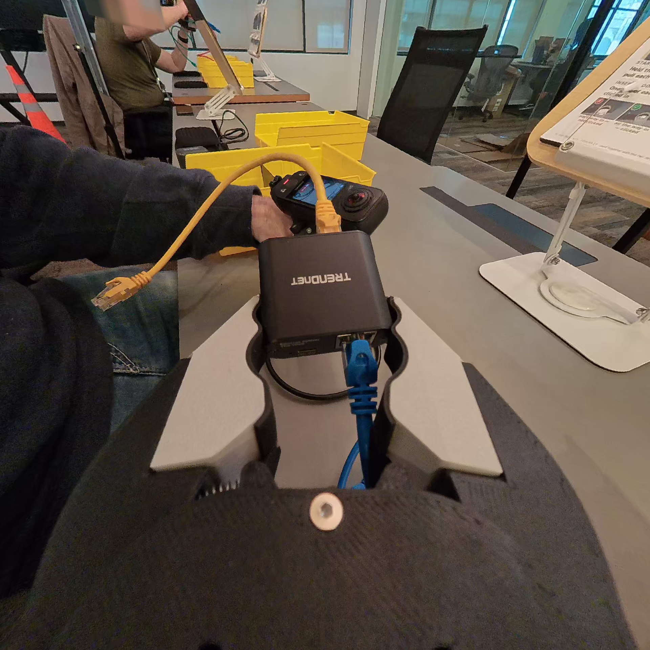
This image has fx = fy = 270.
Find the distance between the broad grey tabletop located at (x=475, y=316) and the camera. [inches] The camera is 14.8 inches from the broad grey tabletop located at (x=475, y=316).
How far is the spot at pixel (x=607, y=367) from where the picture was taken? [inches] 12.4 inches, roughly.
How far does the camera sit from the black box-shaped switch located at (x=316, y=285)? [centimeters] It's roughly 11.3 centimeters from the lens.
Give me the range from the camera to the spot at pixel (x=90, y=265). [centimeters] The depth is 160.5 centimeters.
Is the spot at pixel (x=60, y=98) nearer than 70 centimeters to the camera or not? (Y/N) N.
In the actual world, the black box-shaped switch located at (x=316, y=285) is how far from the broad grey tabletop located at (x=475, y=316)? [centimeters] About 33.5 centimeters.
